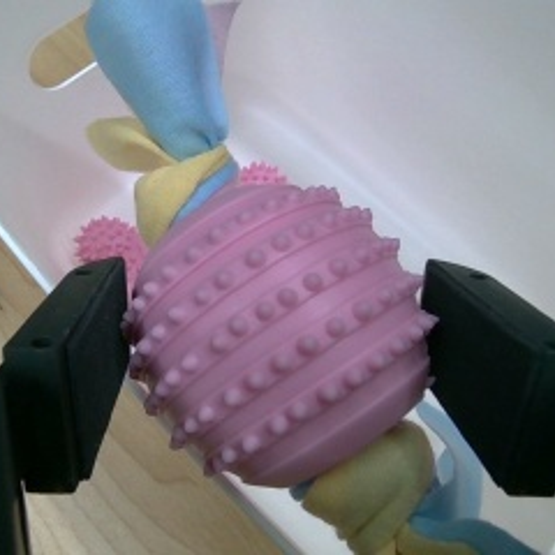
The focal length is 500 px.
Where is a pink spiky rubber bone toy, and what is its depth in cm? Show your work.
Location: (276, 327)
Opposite edges: (135, 346), (395, 243)
Apparent span = sqrt((395 - 135)**2 + (346 - 243)**2) = 280 px
Physical span ~ 4.9 cm
Depth = focal length * physical span / apparent span = 500 * 4.9 / 280 = 8.8 cm
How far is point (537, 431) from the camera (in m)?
0.07
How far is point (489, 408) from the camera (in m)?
0.08
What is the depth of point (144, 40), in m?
0.09
